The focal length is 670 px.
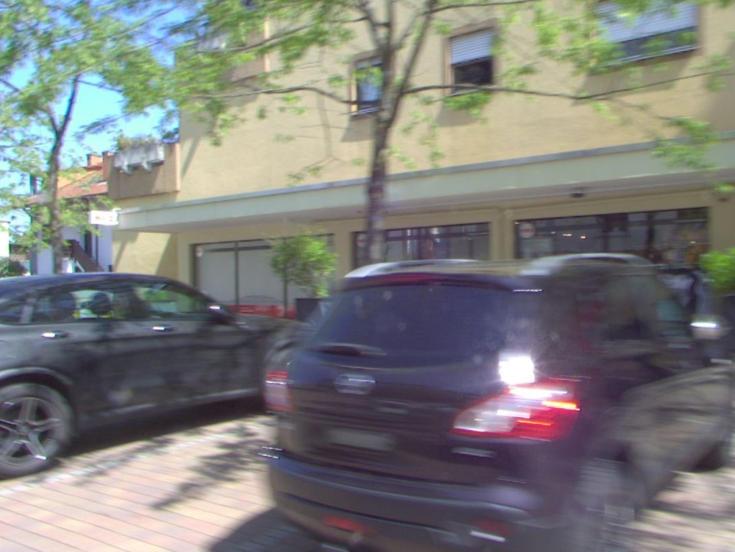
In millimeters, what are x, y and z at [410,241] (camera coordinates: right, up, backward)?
(1091, 807, -16462)

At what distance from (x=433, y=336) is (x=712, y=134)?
631 centimetres

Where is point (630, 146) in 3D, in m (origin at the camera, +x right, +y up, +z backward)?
(4.95, 2.35, -12.13)

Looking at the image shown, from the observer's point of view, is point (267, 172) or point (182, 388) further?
point (267, 172)

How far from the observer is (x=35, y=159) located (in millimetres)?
18921

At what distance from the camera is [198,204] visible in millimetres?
17053

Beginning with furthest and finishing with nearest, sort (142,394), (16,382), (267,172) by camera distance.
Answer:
(267,172) > (142,394) > (16,382)

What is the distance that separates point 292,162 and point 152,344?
11.9 meters

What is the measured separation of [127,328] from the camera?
649cm

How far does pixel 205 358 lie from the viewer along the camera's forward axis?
7.01m

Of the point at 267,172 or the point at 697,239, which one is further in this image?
the point at 697,239

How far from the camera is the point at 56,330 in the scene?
6.02m

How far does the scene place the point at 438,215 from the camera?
14.9 meters

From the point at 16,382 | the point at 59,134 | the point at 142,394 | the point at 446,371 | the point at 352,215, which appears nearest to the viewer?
the point at 446,371

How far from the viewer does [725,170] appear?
362 inches

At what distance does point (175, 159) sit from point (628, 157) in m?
14.8

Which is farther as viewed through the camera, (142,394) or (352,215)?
(352,215)

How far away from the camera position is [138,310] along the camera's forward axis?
670 cm

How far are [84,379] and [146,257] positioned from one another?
54.8ft

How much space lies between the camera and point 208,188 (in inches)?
796

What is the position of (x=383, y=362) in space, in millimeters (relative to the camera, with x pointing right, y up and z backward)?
(75, -360, -2895)

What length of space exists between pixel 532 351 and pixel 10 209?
58.6 feet

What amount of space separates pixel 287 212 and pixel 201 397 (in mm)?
8573
